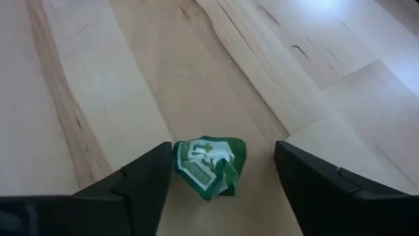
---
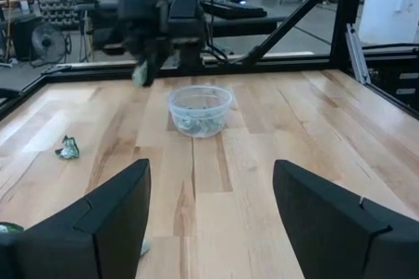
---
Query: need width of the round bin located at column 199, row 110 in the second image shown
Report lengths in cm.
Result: 8.9 centimeters
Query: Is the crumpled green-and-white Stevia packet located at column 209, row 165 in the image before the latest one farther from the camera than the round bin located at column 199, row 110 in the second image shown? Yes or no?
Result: no
